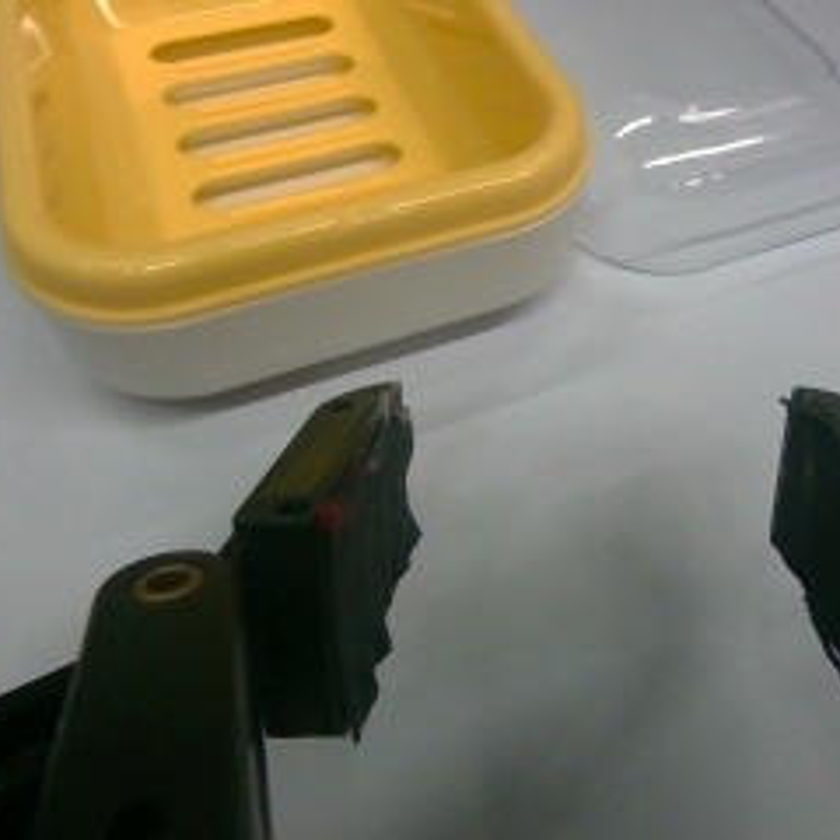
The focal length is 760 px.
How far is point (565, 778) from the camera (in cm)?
10.7
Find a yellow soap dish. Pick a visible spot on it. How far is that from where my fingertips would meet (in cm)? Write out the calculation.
Where the fingertips would meet: at (590, 471), depth: about 11.4 cm
Yellow soap dish: at (295, 166), depth: about 15.9 cm
Ahead = object depth - fingertip depth = 15.9 - 11.4 = 4.5 cm
Right of the fingertips: about -5.8 cm
Down from the fingertips: about -6.1 cm
Total distance = sqrt(ahead^2 + right^2 + down^2) = sqrt(4.5^2 + (-5.8)^2 + (-6.1)^2) = 9.5 cm
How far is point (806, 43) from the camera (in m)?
0.21
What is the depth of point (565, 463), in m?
0.13
